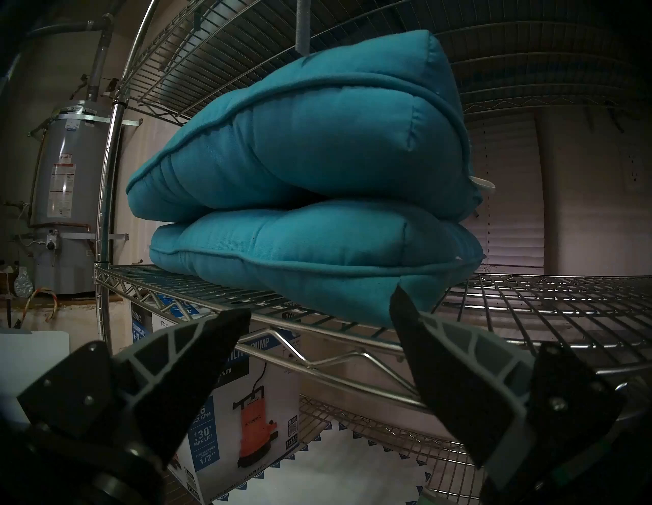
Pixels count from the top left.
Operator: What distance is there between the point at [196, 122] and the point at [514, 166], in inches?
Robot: 25.8
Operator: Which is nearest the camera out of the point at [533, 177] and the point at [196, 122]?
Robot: point at [196, 122]
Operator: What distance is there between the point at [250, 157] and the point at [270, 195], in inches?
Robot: 1.8
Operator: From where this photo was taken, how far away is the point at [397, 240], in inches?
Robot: 5.2
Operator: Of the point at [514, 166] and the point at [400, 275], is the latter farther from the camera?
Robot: Nope.
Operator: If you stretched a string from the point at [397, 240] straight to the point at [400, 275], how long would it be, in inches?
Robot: 0.7
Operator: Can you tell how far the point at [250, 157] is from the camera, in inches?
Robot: 7.4
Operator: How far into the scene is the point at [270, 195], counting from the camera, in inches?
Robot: 8.9
